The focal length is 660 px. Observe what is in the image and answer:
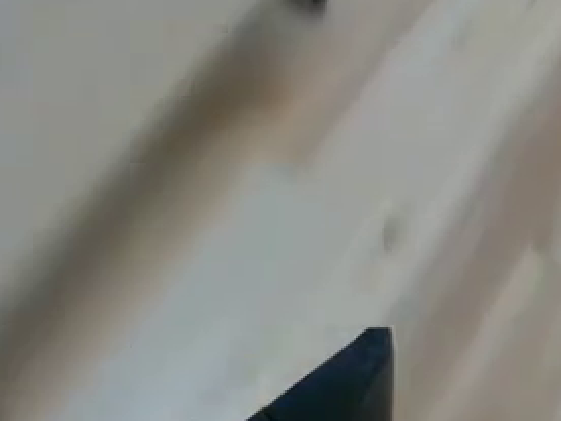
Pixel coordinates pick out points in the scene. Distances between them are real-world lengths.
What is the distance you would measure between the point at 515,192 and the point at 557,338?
2.86 inches

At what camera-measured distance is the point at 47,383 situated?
0.943 feet

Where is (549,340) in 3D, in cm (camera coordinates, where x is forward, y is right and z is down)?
(27.0, 11.7, 5.7)

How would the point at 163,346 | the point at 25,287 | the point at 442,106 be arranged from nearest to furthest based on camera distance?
the point at 25,287 → the point at 163,346 → the point at 442,106

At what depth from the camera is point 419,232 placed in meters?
0.297

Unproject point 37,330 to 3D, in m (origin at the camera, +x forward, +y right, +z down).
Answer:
(0.297, -0.097, 0.050)

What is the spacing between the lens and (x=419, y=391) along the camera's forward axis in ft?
0.882

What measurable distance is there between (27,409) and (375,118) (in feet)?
0.637

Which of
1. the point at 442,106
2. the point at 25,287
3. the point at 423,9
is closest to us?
the point at 25,287

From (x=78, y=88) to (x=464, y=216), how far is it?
171 mm

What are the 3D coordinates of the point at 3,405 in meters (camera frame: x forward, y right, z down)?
(0.286, -0.107, 0.078)

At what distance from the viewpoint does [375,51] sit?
0.338 metres

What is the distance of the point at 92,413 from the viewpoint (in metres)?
0.280

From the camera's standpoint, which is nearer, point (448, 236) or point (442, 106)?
point (448, 236)

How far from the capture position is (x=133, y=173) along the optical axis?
0.322 m

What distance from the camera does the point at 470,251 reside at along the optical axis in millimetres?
290

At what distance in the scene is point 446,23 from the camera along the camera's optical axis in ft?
1.119

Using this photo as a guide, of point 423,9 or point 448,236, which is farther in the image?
point 423,9

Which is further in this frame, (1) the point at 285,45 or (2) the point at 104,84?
(1) the point at 285,45

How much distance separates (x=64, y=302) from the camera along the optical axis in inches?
11.83

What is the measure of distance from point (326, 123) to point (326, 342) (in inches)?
4.22

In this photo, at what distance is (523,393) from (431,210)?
0.092 m

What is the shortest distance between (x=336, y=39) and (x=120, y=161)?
12.9 cm
